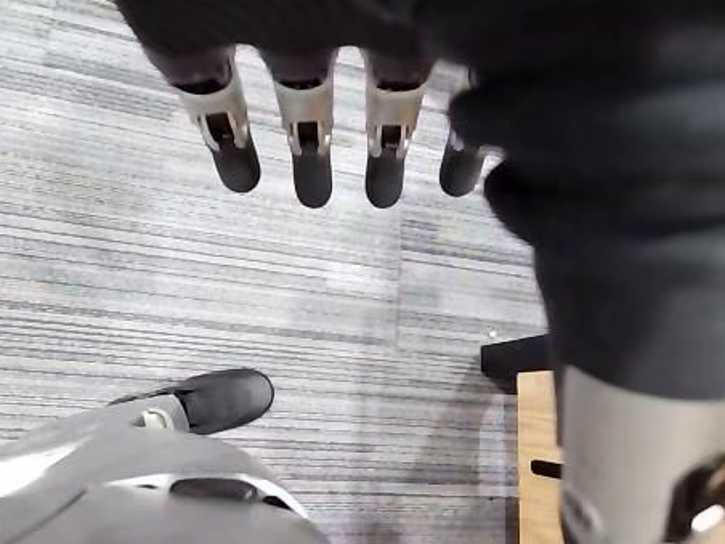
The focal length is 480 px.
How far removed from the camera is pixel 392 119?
155 millimetres

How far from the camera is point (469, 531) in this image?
58.9cm

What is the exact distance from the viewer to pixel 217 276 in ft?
1.925

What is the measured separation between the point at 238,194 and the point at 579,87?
60.1cm

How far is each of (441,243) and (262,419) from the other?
1.108 feet

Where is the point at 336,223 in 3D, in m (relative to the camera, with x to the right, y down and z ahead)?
(-0.035, -0.062, 0.646)

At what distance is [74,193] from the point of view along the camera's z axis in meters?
0.569

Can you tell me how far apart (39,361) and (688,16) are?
613mm

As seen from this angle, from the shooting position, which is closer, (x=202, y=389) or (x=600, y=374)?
(x=600, y=374)

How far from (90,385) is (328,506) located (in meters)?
0.299

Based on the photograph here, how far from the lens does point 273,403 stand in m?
0.565

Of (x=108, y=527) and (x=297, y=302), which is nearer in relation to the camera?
(x=108, y=527)

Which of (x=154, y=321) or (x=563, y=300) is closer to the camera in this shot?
(x=563, y=300)

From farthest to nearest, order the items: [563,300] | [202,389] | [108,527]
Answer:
[202,389], [108,527], [563,300]

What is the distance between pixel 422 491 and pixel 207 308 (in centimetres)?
34.8

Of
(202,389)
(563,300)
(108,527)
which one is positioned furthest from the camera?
(202,389)

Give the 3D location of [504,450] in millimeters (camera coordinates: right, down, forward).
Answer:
(190, 239, 630)

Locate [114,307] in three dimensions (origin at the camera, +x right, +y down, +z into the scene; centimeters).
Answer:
(-28.0, 4.1, 54.8)

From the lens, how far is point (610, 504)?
0.078m

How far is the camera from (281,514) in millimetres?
179

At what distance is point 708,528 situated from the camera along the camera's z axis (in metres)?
0.078

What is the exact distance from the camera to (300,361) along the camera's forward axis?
1.924 feet

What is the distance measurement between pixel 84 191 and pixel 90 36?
0.657 feet
